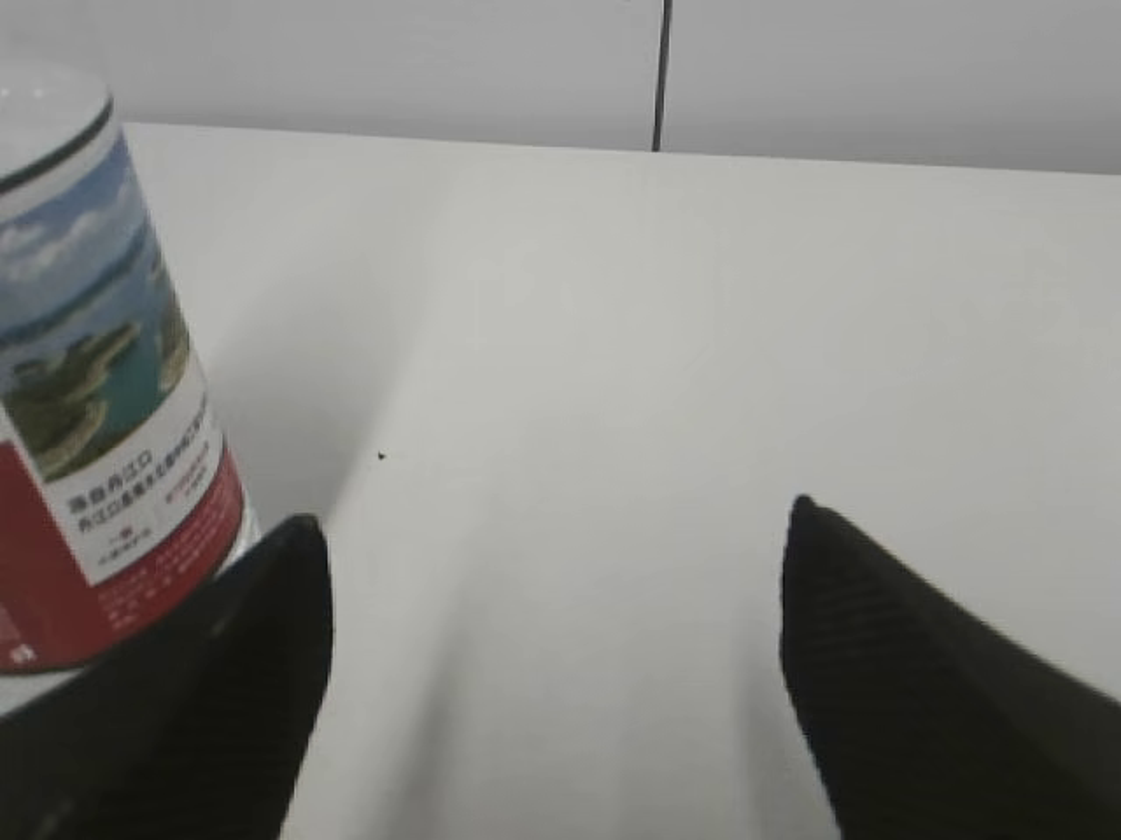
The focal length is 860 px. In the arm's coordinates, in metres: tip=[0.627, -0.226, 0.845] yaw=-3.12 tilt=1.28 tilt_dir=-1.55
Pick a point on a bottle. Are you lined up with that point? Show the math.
Bottle: at (126, 508)
Where the gripper would land if lowered straight down: (553, 813)
Gap right in the picture ≈ -0.072 m
Gap up in the picture ≈ 0.024 m
Picture right, in the arm's axes = (cos(yaw), sin(yaw)) = (cos(-3.12), sin(-3.12)) = (-1.000, -0.022)
Picture up, in the arm's axes = (-sin(yaw), cos(yaw)) = (0.022, -1.000)
Move = gap right * picture right + gap up * picture up = -0.072 * (-1.000, -0.022) + 0.024 * (0.022, -1.000) = (0.073, -0.022) m
New position = tip + move = (0.627, -0.226) + (0.073, -0.022) = (0.700, -0.248) m
Distance to move = sqrt(0.073^2 + (-0.022)^2) = 0.076 m
Lined up (within 0.02 m)? 0.076 >= 0.02, so no
